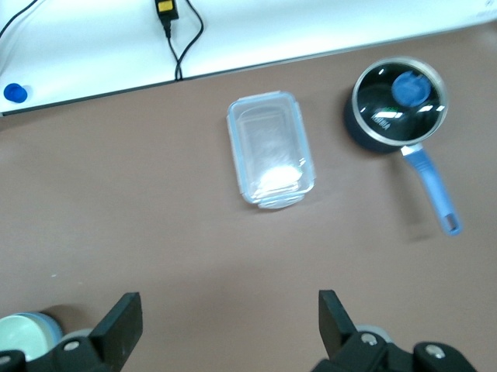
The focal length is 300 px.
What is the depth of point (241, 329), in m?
0.593
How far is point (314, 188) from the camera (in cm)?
62.2
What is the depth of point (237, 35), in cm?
66.7
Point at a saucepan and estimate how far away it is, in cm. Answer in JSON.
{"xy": [397, 105], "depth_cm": 57.2}
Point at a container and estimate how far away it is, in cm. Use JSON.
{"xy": [269, 149], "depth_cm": 58.9}
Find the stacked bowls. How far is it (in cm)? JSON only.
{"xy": [27, 334], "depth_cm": 54.7}
